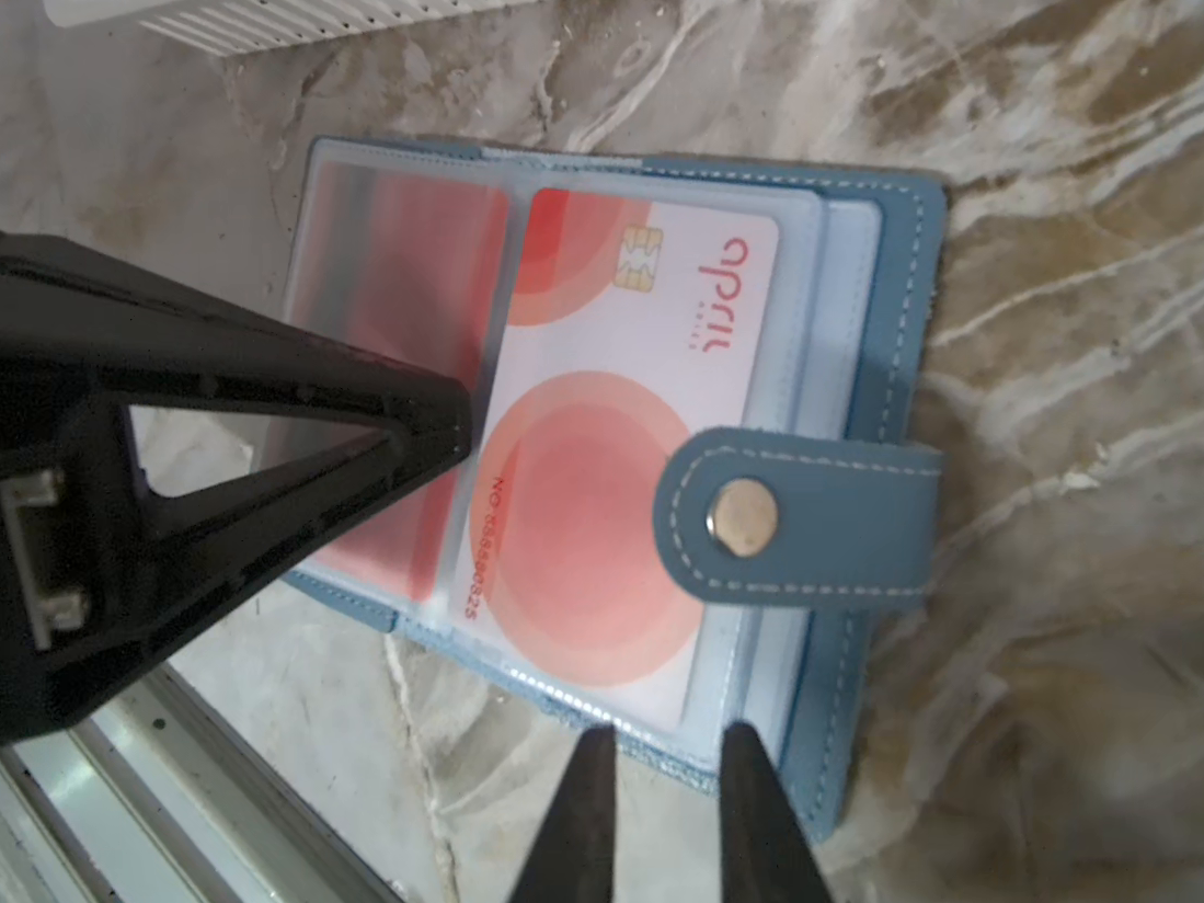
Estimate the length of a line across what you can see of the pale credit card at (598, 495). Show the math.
True size ≈ 8.6 cm
Endpoints: (560, 681), (659, 202)
Apparent size = √((659 − 560)² + (681 − 202)²) = 489 px
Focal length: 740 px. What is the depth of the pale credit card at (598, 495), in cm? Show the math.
Depth = focal length × true size / apparent size = 740 × 8.6 / 489 = 13.0 cm
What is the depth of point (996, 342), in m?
0.118
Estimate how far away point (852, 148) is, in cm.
13.2
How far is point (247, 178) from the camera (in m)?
0.214
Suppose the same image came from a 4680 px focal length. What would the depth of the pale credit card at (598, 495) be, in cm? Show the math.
Depth = focal length × true size / apparent size = 4680 × 8.6 / 489 = 82.3 cm
